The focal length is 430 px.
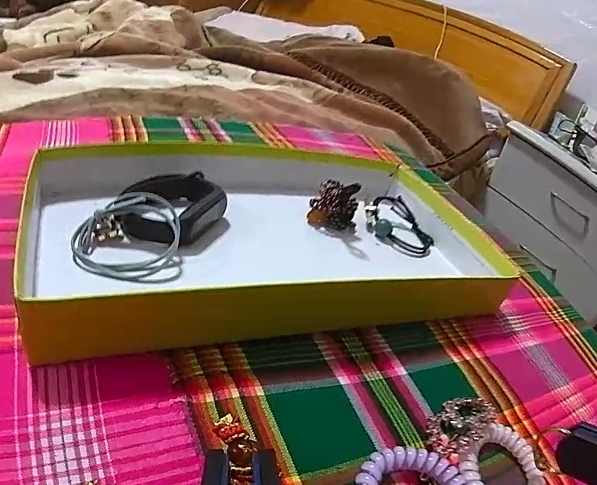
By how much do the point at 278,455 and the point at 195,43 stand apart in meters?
1.31

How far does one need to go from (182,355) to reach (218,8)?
6.775 feet

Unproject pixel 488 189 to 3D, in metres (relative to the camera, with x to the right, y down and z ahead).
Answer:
(0.440, -0.143, 0.938)

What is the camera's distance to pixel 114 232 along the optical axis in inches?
8.72

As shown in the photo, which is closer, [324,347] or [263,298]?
[263,298]

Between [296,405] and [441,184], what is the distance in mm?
384

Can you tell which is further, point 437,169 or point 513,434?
point 437,169

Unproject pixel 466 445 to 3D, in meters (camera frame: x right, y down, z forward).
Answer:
(0.077, 0.083, 0.164)

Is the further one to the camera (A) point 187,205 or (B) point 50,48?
(B) point 50,48

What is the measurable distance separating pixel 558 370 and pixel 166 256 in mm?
260

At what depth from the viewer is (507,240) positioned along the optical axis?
1.338ft

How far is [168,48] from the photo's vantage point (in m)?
1.02

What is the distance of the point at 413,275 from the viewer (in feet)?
0.91

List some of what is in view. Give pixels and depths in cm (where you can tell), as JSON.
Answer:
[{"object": "grey cord bracelet", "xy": [122, 245]}, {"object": "black cord tie", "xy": [403, 224]}, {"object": "yellow-rimmed tray", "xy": [248, 308], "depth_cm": 17.2}, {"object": "black wristband", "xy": [185, 207]}]

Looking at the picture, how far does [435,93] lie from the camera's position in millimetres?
913

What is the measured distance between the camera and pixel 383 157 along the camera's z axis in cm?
49.6

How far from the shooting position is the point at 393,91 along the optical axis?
3.122 ft

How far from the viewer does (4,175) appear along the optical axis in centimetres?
25.8
